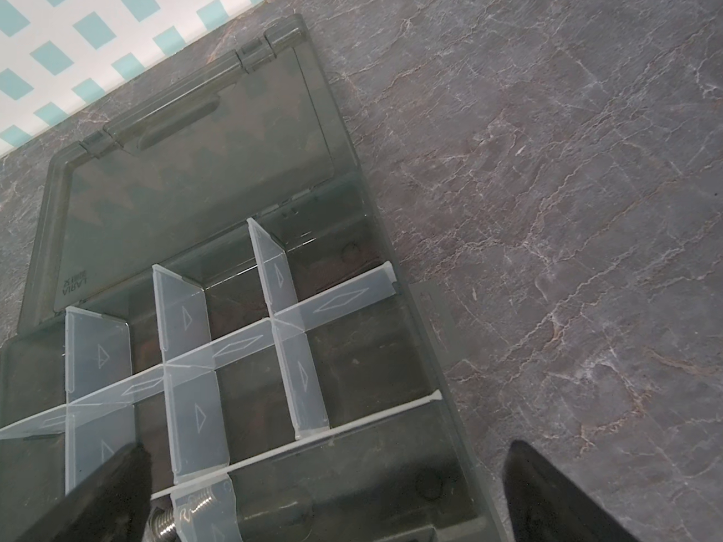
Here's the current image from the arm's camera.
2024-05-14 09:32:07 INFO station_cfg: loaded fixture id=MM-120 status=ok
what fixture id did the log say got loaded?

MM-120

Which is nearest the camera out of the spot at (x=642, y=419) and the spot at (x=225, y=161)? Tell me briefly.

The spot at (x=642, y=419).

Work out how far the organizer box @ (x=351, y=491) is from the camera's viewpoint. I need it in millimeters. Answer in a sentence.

I'd say 225 millimetres.

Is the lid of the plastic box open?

Yes, the lid is swung open.

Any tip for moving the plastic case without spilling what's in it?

Close and latch the lid first, then keep it level while lifting.

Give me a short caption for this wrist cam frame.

Open plastic compartment box on marbled surface

